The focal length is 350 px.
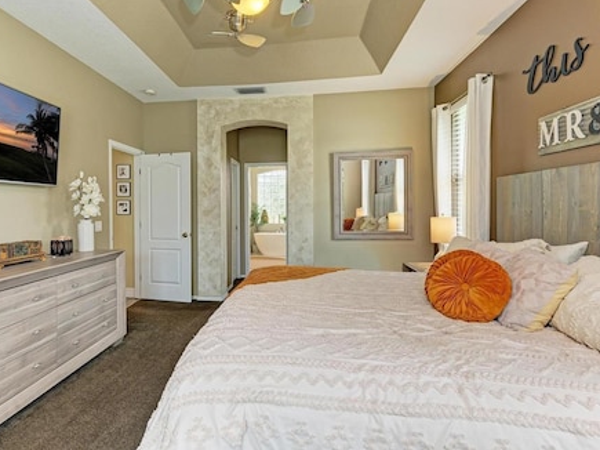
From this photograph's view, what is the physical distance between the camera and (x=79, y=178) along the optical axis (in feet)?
11.0

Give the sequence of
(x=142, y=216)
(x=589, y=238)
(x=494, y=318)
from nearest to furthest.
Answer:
(x=494, y=318)
(x=589, y=238)
(x=142, y=216)

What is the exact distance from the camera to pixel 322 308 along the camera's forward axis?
2.08 m

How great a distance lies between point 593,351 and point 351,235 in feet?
11.7

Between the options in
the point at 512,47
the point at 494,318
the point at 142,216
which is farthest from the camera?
the point at 142,216

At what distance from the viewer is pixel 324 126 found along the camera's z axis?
5.02 meters

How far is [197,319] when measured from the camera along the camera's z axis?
14.0 ft

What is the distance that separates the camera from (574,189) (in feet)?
8.04

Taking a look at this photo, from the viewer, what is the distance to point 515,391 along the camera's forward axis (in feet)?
4.32

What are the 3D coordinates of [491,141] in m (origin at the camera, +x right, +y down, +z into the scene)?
(1.70, -0.78, 3.48)

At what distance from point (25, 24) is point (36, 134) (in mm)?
943

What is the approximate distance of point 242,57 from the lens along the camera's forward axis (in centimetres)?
414

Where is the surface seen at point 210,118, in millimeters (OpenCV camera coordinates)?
(-1332, -1565, 4909)

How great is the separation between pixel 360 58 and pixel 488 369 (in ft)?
12.2

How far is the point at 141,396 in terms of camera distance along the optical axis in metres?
2.49

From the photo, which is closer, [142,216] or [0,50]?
[0,50]

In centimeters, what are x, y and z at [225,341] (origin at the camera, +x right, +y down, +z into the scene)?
(-33, 50, 151)

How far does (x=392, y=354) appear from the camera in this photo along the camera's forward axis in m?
1.49

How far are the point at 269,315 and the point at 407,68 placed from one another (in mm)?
3511

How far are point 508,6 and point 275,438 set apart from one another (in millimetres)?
3378

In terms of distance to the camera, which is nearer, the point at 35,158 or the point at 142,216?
the point at 35,158

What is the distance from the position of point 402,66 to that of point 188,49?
8.17 feet

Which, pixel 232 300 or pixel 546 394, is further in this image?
pixel 232 300
